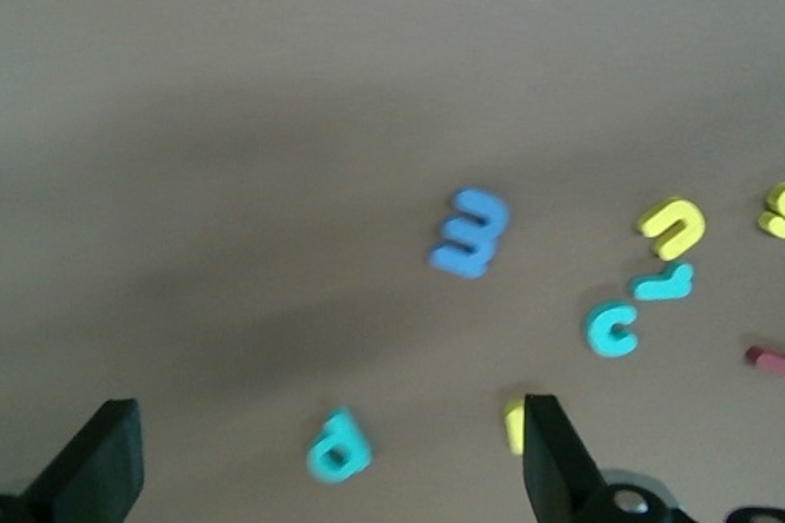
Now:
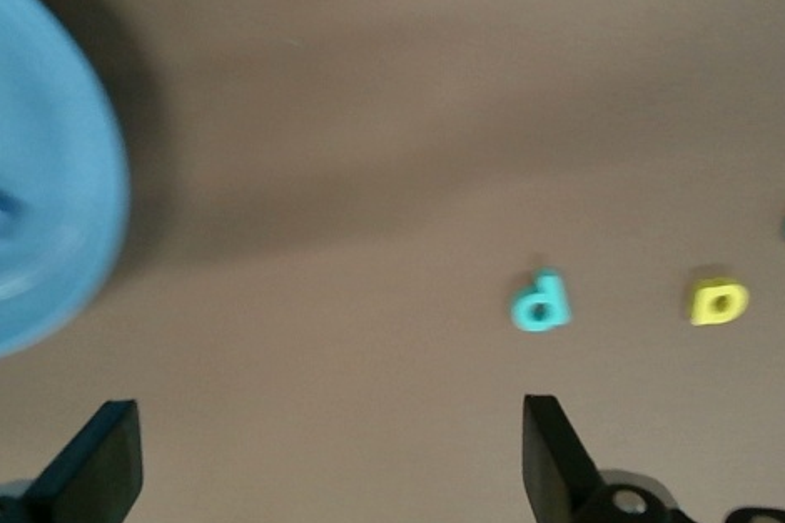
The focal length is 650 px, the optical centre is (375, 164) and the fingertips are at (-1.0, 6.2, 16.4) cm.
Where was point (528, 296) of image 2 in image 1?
[321, 442]
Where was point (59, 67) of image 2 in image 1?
out of view
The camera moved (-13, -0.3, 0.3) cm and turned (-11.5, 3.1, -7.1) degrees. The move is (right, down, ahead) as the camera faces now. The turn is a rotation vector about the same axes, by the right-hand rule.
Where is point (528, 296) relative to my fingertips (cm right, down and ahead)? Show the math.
Same point in image 1: (321, 442)
Lens distortion: small
Corrected for the turn = (321, 442) rotated by (11.5, -3.1, 7.1) degrees = (265, 290)
Disparity in x = 265 − 528 = -263 px
Pixels from centre = 265 − 375 = -110 px
Depth = (focal length × move right − pixels from centre × move ahead) / disparity = (650 × (-13) − (-110) × 0.3) / (-263) = (-8450 − (-33)) / (-263) = -8417 / (-263) = 32.0 cm
Right of the camera = (x − centre x) × depth / focal length = (528 − 375) × 32.0 / 650 = 7.5 cm
Down from the camera = (y − centre y) × depth / focal length = (296 − 164) × 32.0 / 650 = 6.5 cm
Offset = (right, down, depth) − fingertips = (7.5, 6.5, 32.0) − (-1.0, 6.2, 16.4) = (8.5, 0.3, 15.6) cm
Between the fingers? no
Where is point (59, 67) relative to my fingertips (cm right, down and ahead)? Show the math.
Same point in image 1: out of view, so can't triangulate
Estimated depth ≈ 24.0 cm
Right of the camera = (x − centre x) × depth / focal length = (59 − 375) × 24.0 / 650 = -11.7 cm
Down from the camera = (y − centre y) × depth / focal length = (67 − 164) × 24.0 / 650 = -3.6 cm
Offset = (right, down, depth) − fingertips = (-11.7, -3.6, 24.0) − (-1.0, 6.2, 16.4) = (-10.7, -9.8, 7.6) cm
Between the fingers? no
